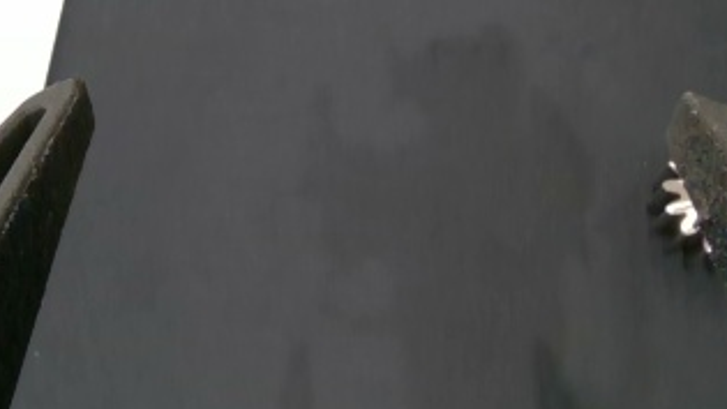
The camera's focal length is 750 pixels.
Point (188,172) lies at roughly 37 cm from the camera.
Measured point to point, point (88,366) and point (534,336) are 21 cm apart.
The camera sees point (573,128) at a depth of 36 cm.
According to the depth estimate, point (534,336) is 34 cm from the camera.
